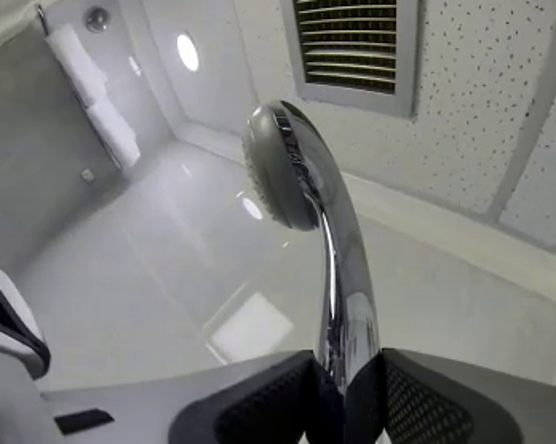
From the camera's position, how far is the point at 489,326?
0.275m

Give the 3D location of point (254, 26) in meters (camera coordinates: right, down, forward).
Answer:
(-0.074, -0.419, 0.453)

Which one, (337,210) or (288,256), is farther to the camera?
(288,256)

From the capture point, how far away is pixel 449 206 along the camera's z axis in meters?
0.385

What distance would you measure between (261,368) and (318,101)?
49.3 cm

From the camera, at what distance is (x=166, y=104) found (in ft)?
3.386

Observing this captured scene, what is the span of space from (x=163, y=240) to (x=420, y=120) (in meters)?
0.660

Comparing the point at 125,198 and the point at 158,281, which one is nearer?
the point at 158,281

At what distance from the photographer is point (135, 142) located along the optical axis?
869 millimetres

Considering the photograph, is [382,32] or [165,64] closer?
[382,32]

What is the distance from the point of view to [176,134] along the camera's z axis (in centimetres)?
111.7

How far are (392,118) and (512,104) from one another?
0.645 ft

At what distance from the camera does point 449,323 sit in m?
0.307

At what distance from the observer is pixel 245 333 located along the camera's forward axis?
418 mm

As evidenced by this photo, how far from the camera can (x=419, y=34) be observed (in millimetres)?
240

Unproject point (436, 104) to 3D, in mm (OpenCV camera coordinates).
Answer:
(229, -183, 288)

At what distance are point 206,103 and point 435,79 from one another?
2.535 feet

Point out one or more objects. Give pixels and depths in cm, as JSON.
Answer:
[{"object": "handle", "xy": [342, 336], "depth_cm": 9.0}]
